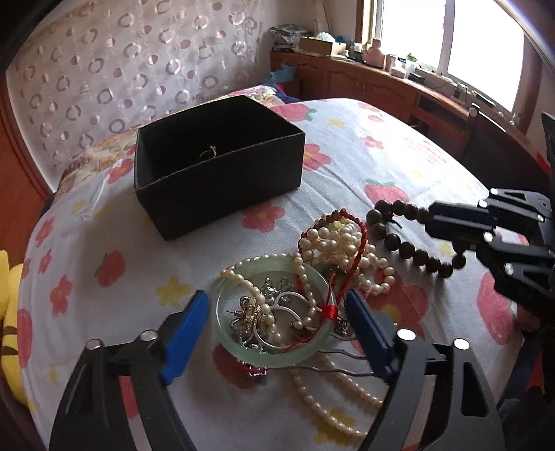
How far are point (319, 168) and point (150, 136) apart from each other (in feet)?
0.610

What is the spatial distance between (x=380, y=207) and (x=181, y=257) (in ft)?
0.536

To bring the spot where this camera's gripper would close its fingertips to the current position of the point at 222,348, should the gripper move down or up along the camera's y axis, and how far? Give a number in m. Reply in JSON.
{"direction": "down", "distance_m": 0.033}

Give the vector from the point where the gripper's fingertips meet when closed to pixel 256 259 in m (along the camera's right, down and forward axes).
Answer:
(-0.013, -0.019, 0.008)

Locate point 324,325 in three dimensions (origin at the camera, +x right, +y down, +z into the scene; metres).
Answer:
(0.025, 0.046, 0.101)

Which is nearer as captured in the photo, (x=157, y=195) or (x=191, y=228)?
(x=157, y=195)

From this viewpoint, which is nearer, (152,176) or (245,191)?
(245,191)

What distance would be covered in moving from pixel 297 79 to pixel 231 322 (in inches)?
77.76

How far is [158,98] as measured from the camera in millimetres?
1371

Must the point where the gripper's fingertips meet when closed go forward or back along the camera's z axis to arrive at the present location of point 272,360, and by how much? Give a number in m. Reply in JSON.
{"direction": "back", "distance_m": 0.039}

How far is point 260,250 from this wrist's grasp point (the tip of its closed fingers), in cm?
3.5

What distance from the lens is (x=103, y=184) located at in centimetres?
21.3

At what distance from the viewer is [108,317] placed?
0.116 meters

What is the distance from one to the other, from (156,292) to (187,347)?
0.235ft

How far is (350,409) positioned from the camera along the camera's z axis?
87 millimetres

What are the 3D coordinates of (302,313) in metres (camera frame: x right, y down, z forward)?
(0.015, 0.045, 0.118)

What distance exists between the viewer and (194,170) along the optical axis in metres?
0.124

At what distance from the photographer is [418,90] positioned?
795mm

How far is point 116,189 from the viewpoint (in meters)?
0.203

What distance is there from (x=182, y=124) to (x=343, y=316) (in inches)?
9.32

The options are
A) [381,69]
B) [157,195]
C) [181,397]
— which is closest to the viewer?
[181,397]

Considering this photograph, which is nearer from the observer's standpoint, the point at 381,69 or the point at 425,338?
the point at 425,338

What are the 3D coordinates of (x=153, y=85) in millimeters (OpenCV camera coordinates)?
(-1053, -1285, 1248)

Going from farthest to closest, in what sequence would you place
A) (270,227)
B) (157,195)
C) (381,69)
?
(381,69)
(270,227)
(157,195)

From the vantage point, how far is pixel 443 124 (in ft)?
2.567

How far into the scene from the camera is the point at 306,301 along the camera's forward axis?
12.0cm

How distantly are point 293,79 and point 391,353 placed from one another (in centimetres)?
197.9
